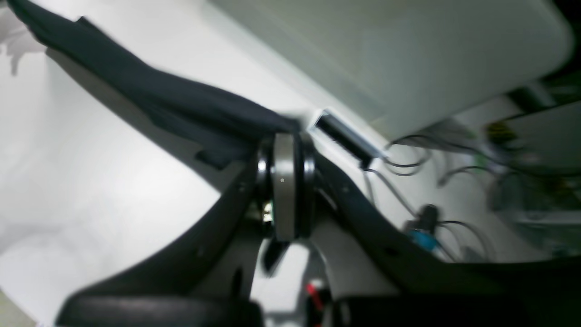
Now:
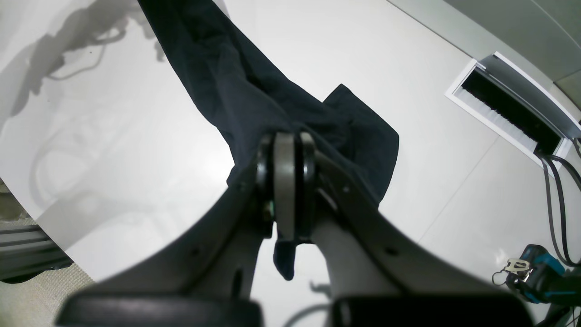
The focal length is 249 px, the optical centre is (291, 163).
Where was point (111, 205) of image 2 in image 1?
[17, 229]
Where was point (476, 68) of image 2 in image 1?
[322, 114]
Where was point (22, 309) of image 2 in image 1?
out of view
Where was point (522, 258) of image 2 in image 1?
hidden
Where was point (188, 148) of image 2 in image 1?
[104, 171]
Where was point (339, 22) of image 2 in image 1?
[233, 78]
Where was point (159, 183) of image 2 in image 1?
[73, 204]
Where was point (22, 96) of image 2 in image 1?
out of view
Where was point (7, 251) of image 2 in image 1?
out of view
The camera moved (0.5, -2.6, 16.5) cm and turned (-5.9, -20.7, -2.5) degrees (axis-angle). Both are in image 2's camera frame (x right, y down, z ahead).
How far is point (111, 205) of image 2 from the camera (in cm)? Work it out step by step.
In image 1: (17, 229)
Lens distortion: too large to triangulate
Depth by eye ~ 43.6 cm
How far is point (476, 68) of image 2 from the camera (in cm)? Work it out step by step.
In image 1: (322, 114)
Lens distortion: small
Without the rotation = (322, 114) rotated by (5.9, 20.7, 2.5) degrees = (428, 82)
Shift in x = 428 - 476 = -48 px
Pixels from centre = 428 - 291 = 137 px
Depth = (focal length * move right - pixels from centre * move ahead) / shift = (249 * 0.5 - 137 * 16.5) / (-48) = (124.5 - 2260.5) / (-48) = -2136 / (-48) = 44.5 cm
